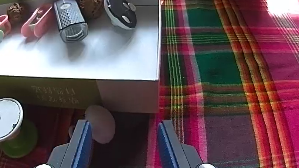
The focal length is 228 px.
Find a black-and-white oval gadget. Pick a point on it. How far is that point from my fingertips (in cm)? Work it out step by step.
Where the fingertips would meet: at (123, 131), depth ≈ 12.9 cm
Black-and-white oval gadget: at (120, 10), depth ≈ 21.4 cm
Ahead = object depth - fingertip depth = 21.4 - 12.9 = 8.5 cm
Right of the fingertips ≈ -0.3 cm
Down from the fingertips ≈ -9.3 cm
Total distance = √(ahead² + right² + down²) = √(8.5² + (-0.3)² + (-9.3)²) = 12.6 cm
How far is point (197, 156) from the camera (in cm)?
8.6
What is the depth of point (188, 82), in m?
0.174
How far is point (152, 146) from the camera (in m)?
0.142
